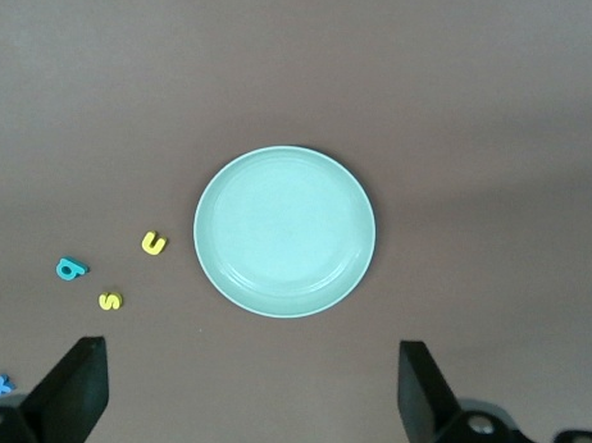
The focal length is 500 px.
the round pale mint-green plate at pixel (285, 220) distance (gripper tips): 397 mm
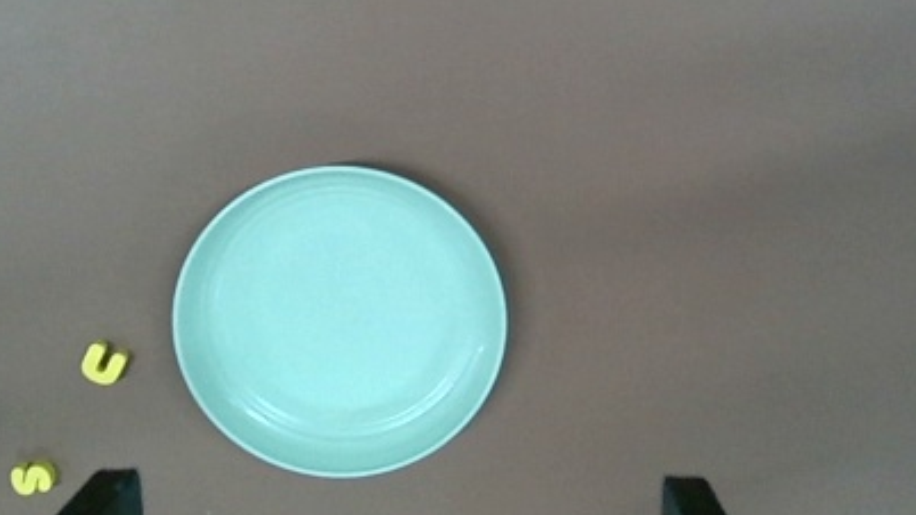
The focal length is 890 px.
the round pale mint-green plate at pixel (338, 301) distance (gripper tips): 389 mm
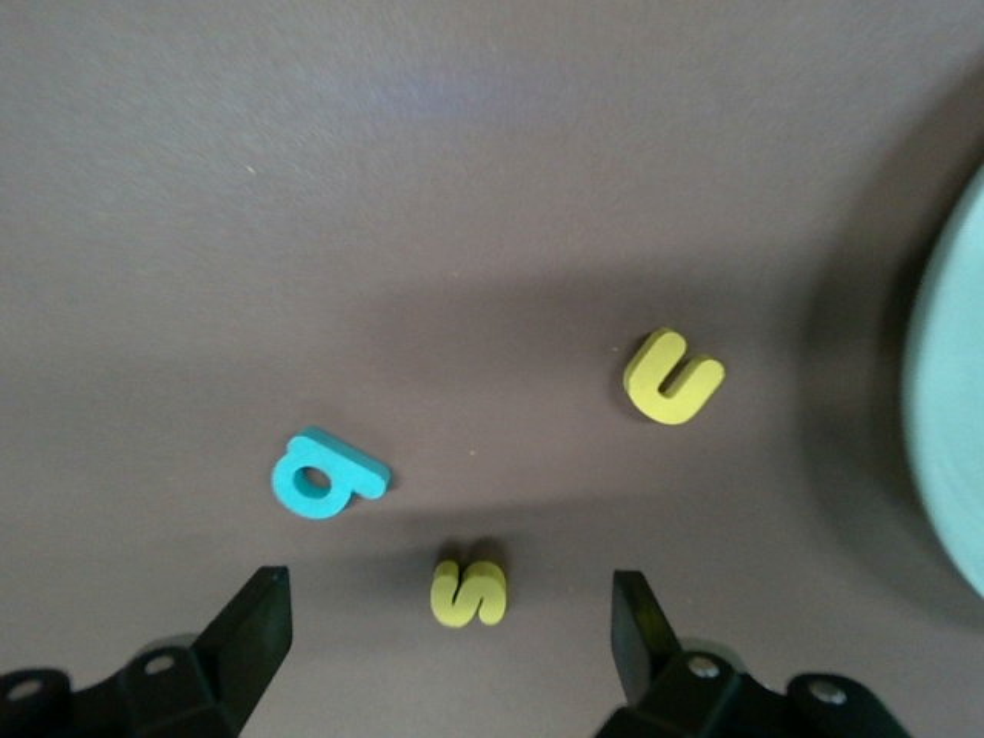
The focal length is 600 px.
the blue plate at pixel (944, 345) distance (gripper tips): 144 mm
